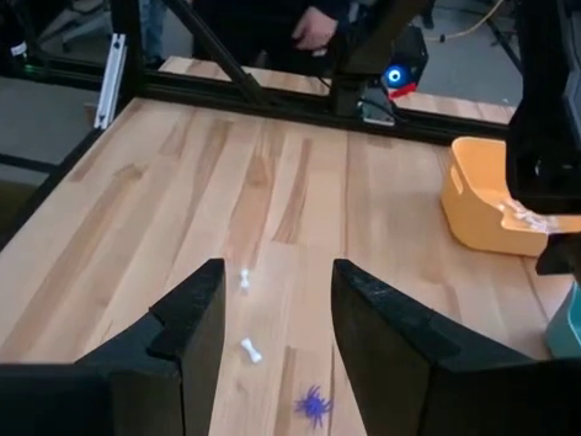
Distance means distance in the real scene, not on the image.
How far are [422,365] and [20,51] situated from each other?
2.785ft

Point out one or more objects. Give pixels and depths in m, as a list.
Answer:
- purple trinket [314,404]: 0.339 m

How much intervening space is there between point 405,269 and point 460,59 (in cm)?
329.9

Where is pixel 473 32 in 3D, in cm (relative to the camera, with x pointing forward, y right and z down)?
(377.8, 165.2, -168.7)

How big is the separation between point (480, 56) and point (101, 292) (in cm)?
368.4

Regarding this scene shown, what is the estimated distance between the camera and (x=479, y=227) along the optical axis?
1.580ft

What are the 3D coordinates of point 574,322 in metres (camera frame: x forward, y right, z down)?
(0.426, 0.281, 0.104)

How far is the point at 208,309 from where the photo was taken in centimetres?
7.4

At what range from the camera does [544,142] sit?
0.238 m

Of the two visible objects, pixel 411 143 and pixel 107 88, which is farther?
pixel 411 143

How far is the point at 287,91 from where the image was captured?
2.279 feet

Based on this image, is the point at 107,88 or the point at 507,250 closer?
the point at 507,250

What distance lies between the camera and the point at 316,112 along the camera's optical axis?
668 mm

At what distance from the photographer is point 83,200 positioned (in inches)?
18.58

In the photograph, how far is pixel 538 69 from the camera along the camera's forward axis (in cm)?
25.2

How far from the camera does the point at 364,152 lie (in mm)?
636

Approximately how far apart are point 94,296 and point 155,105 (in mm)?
394

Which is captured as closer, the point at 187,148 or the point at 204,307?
the point at 204,307
